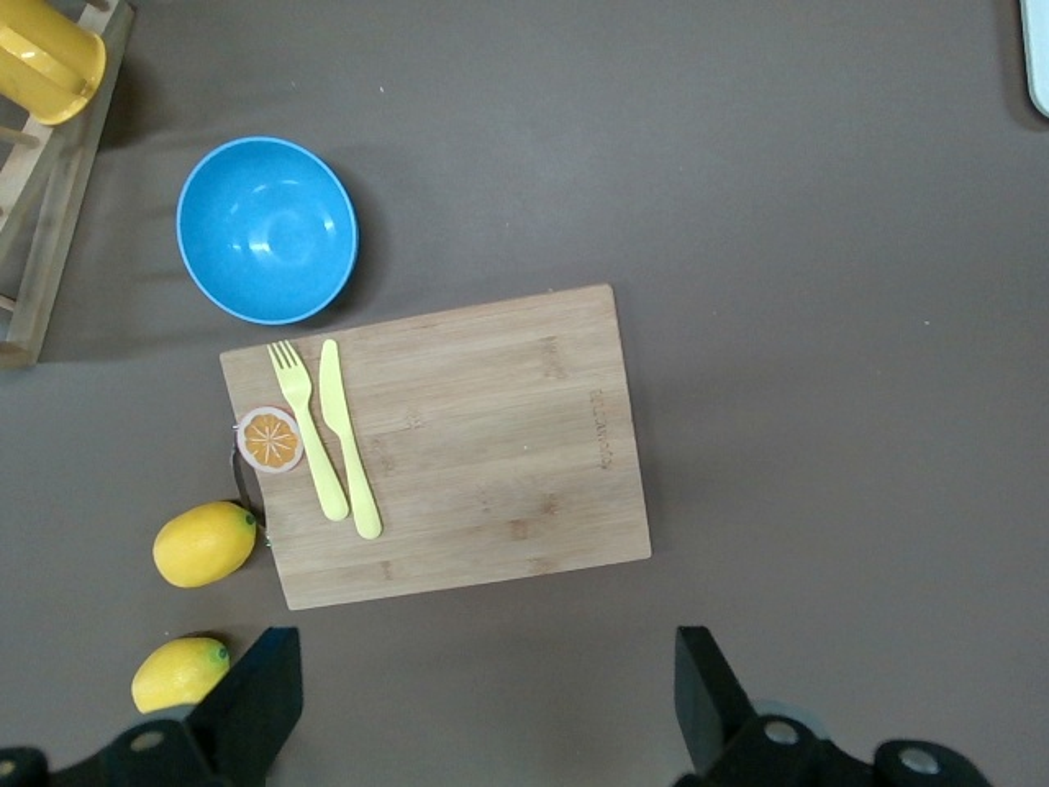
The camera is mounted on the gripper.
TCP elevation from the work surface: 38.0 cm.
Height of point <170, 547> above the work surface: 5.3 cm.
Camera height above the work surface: 52.9 cm.
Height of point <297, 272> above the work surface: 1.6 cm.
